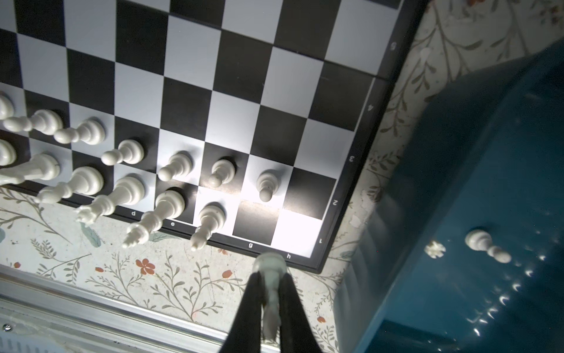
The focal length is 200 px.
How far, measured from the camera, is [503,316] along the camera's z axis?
170 mm

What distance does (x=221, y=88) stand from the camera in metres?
0.126

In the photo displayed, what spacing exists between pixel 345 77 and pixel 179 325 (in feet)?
0.884

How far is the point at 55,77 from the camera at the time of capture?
0.130 m

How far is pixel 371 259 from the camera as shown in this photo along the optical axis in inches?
5.19

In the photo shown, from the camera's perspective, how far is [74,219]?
18.1 centimetres

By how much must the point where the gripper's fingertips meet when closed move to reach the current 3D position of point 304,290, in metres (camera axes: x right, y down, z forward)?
(0.031, 0.055, 0.093)

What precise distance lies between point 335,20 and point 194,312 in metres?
0.263

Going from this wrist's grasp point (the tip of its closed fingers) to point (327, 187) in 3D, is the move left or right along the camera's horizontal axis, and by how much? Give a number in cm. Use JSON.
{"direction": "right", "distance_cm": 4.1}

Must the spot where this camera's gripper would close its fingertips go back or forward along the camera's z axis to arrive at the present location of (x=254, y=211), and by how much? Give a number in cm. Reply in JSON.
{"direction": "forward", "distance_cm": 5.4}

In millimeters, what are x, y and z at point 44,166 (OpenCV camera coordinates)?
(-162, -4, 141)

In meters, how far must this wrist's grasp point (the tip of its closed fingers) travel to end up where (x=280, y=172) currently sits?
0.067

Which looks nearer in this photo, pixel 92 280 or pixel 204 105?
pixel 204 105

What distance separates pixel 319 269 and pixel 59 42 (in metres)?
0.232

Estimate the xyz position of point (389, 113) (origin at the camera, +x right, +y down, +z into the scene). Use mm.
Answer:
(83, -39, 140)

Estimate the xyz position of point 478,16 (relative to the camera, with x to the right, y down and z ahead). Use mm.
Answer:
(127, -90, 121)

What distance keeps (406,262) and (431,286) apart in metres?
0.119

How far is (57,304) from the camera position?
21.4 cm

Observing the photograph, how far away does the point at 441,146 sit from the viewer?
0.102 metres

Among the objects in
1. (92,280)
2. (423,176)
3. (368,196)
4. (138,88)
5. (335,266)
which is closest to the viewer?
(423,176)

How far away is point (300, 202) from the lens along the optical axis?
5.70 inches

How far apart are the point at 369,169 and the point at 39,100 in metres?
0.240

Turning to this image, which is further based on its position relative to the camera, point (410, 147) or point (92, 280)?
point (92, 280)

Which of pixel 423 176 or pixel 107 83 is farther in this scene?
pixel 107 83

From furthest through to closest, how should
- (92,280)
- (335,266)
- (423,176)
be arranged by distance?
(92,280)
(335,266)
(423,176)

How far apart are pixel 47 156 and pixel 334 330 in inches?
11.22

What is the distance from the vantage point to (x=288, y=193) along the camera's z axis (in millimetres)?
143
